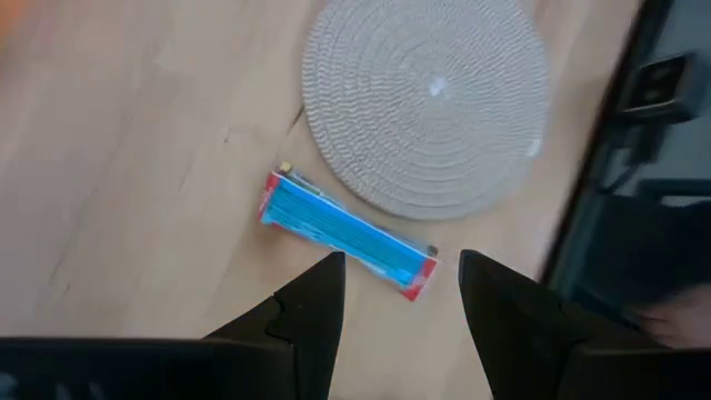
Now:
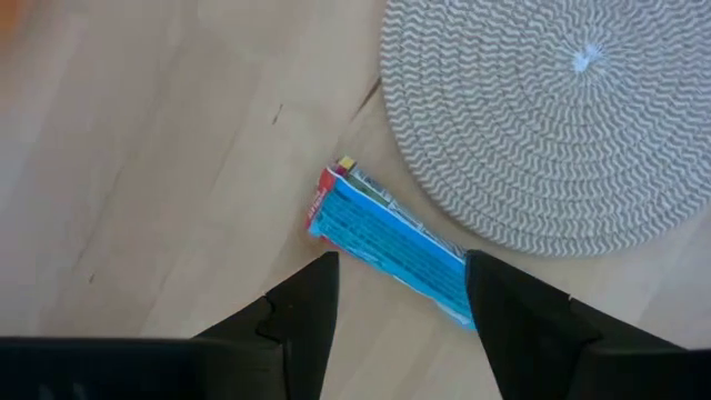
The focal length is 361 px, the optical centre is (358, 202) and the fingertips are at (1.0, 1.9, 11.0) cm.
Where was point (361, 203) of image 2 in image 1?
[300, 195]
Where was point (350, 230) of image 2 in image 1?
[294, 215]
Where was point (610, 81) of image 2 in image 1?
[454, 101]
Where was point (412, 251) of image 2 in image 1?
[343, 226]
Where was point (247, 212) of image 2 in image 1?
[209, 212]
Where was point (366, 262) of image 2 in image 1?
[307, 241]
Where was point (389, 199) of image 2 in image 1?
[319, 190]
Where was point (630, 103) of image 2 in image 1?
[468, 115]
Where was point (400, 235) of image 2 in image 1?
[333, 216]
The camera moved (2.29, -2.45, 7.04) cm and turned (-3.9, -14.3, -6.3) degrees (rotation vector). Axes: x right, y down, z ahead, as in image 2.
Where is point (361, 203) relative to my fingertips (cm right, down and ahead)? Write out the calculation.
Match in image 1: (300, 195)
Lens distortion: small
Corrected for the turn = (300, 195) rotated by (3.9, 14.3, 6.3) degrees = (393, 169)
Parallax in y = 169 - 203 = -34 px
Pixels from centre = 169 - 202 = -33 px
Depth = (focal length * move down - pixels from centre * move ahead) / parallax = (361 * (-2.45) - (-33) * 7.04) / (-34) = (-884.45 - (-232.32)) / (-34) = -652.13 / (-34) = 19.2 cm
Right of the camera = (x - centre x) * depth / focal length = (361 - 358) * 19.2 / 361 = 0.2 cm
Down from the camera = (y - centre y) * depth / focal length = (203 - 202) * 19.2 / 361 = 0.1 cm
From the fingertips = (right, down, depth) - fingertips = (0.2, 0.1, 19.2) - (1.0, 1.9, 11.0) = (-0.8, -1.8, 8.2) cm
Between the fingers? no
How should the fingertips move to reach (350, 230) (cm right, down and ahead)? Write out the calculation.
Match in image 1: (294, 215)
Lens distortion: small
Corrected for the turn = (294, 215) rotated by (3.9, 14.3, 6.3) degrees = (385, 188)
Parallax in y = 188 - 230 = -42 px
Pixels from centre = 188 - 202 = -14 px
Depth = (focal length * move down - pixels from centre * move ahead) / parallax = (361 * (-2.45) - (-14) * 7.04) / (-42) = (-884.45 - (-98.56)) / (-42) = -785.89 / (-42) = 18.7 cm
Right of the camera = (x - centre x) * depth / focal length = (350 - 358) * 18.7 / 361 = -0.4 cm
Down from the camera = (y - centre y) * depth / focal length = (230 - 202) * 18.7 / 361 = 1.5 cm
From the fingertips = (right, down, depth) - fingertips = (-0.4, 1.5, 18.7) - (1.0, 1.9, 11.0) = (-1.4, -0.4, 7.7) cm
Between the fingers? no
